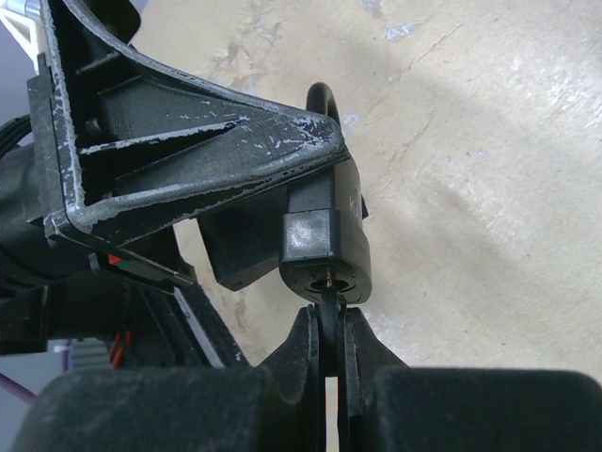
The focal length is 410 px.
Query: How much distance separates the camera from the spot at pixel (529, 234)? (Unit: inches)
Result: approximately 8.1 inches
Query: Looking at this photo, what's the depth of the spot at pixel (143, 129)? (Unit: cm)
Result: approximately 14.8 centimetres
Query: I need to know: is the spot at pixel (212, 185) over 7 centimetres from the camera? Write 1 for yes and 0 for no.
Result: 1
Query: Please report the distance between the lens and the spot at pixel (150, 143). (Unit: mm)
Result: approximately 134 millimetres
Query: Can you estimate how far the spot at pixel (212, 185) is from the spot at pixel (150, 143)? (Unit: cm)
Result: approximately 2.6 centimetres
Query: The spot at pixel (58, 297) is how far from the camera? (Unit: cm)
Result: approximately 33.1 centimetres
